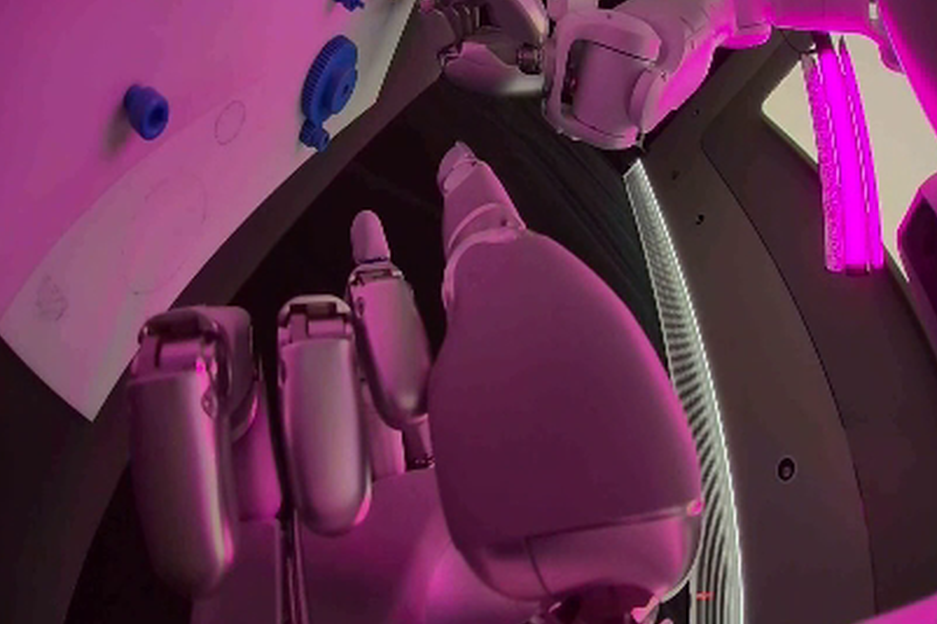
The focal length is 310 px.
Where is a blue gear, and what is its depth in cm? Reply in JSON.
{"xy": [328, 85], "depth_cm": 20.3}
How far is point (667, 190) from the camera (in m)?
1.903
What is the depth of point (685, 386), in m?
1.224
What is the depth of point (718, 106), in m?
1.726
